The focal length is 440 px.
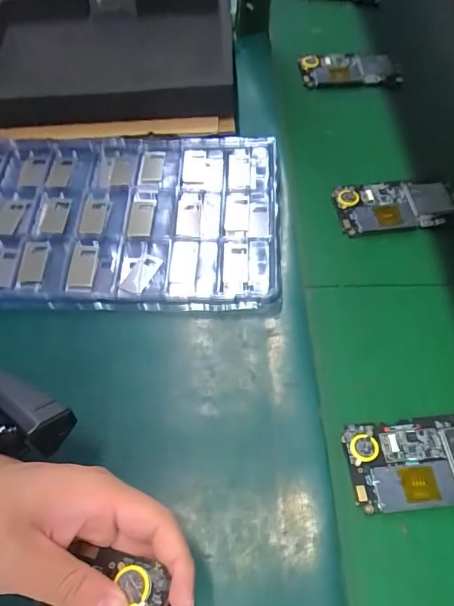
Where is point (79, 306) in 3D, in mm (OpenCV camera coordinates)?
(-131, 5, 392)

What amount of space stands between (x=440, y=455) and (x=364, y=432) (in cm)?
5.8

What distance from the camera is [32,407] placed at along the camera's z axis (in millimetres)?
254

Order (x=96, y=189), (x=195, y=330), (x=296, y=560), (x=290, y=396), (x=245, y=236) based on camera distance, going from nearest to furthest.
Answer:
1. (x=296, y=560)
2. (x=290, y=396)
3. (x=195, y=330)
4. (x=245, y=236)
5. (x=96, y=189)

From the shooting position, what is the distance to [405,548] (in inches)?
11.21

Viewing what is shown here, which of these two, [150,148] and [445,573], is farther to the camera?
[150,148]

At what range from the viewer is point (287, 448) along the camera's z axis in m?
0.318

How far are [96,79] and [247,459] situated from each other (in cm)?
55.2

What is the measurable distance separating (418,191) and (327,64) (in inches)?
9.59

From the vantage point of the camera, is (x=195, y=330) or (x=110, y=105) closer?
(x=195, y=330)

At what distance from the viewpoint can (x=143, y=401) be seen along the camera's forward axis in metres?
0.343

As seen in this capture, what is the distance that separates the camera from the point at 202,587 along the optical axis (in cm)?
26.9

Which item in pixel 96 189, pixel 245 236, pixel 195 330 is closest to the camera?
pixel 195 330

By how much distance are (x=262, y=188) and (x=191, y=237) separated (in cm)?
9.3

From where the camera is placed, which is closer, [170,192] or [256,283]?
[256,283]

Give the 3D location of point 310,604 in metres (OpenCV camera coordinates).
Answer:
(0.054, 0.195, 0.259)

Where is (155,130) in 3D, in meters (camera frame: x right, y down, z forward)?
(-0.080, -0.186, 0.519)

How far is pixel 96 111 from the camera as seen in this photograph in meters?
0.510

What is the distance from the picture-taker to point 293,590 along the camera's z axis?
265 mm

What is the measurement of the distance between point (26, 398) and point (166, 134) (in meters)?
0.343

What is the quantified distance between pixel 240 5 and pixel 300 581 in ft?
2.088

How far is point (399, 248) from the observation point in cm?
44.3

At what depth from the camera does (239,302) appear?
38.6cm
